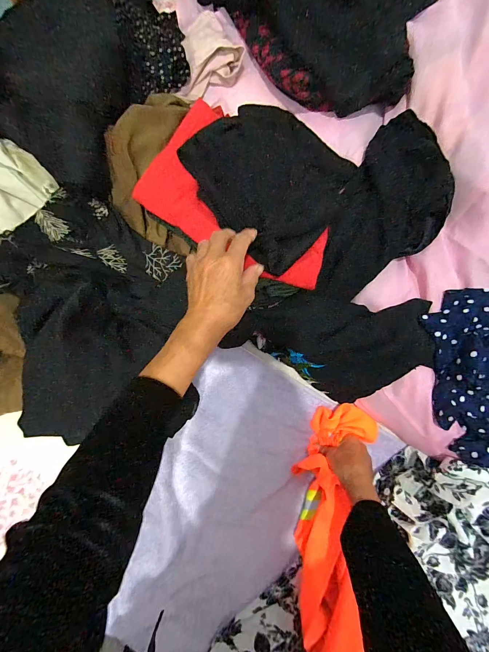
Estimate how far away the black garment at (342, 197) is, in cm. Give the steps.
Endpoints: (197, 192), (454, 192)
Real span ≈ 41.6 cm
Apparent span = 454 − 197 = 257 px
Focal length ≈ 290 px
Distance from the camera = focal length × real span ÷ apparent span = 290 × 41.6 ÷ 257 = 46.9 cm
